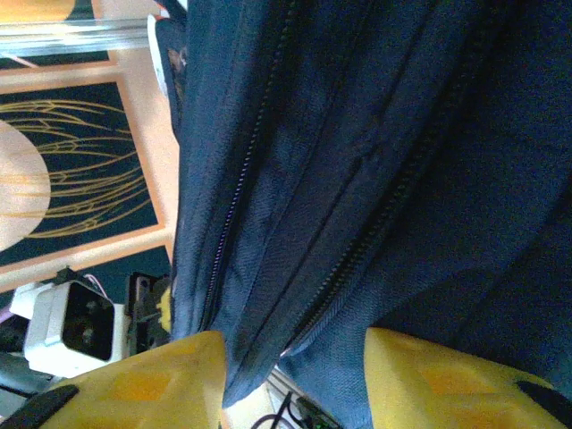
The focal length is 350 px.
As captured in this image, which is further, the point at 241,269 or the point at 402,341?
the point at 241,269

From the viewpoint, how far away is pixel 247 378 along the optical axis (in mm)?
108

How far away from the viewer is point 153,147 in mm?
725

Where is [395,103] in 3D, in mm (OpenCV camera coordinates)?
(20, -21, 65)

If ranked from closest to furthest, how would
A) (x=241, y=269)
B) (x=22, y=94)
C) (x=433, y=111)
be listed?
(x=433, y=111) < (x=241, y=269) < (x=22, y=94)

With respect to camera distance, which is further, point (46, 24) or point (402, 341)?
point (46, 24)

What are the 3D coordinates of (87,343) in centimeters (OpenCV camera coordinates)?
(-11.5, 7.3, 20.3)

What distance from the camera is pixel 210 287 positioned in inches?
4.53

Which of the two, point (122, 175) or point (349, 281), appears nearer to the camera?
point (349, 281)

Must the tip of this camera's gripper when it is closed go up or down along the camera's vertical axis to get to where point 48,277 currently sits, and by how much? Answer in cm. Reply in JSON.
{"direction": "down", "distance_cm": 7.2}

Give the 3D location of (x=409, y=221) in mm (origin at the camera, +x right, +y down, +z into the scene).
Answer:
(27, 1, 77)

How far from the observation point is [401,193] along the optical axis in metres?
0.074

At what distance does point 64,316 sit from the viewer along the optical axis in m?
0.194

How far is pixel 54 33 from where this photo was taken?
2.184 feet

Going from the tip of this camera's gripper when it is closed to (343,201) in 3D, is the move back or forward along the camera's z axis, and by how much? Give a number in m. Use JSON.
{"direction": "back", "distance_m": 0.019}

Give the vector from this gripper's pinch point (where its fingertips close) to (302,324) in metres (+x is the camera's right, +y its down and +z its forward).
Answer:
(0.003, -0.005, 0.004)

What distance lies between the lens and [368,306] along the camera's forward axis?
0.087 m

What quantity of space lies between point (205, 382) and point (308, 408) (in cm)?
51.3

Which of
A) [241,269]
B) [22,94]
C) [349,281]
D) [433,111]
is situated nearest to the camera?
[433,111]

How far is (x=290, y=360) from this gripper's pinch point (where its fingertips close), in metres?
0.024

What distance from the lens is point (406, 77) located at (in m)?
0.063

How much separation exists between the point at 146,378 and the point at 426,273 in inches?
2.49

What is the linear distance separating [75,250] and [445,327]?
2.344 ft

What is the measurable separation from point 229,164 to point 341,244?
0.112 ft

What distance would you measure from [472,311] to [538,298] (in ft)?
0.041

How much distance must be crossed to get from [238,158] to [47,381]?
0.883 ft

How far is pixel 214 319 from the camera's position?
0.417ft
